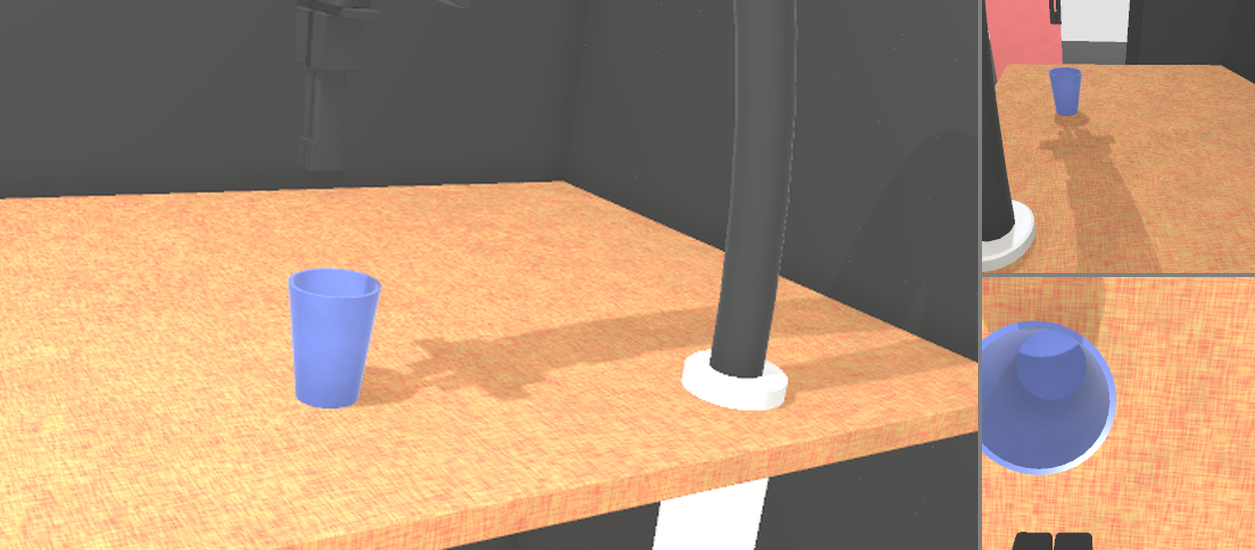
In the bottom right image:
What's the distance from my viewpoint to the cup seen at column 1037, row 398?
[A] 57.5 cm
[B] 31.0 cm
[B]

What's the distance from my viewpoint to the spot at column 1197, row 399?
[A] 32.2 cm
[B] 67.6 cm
[A]

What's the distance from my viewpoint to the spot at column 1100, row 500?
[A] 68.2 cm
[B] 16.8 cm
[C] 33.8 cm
[C]

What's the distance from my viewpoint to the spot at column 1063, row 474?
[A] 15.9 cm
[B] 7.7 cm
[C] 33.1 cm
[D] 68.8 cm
[C]

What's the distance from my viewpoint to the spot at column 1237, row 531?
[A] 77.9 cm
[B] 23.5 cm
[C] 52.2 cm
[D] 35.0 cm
[D]

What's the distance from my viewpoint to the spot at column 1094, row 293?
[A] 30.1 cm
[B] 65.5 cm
[A]

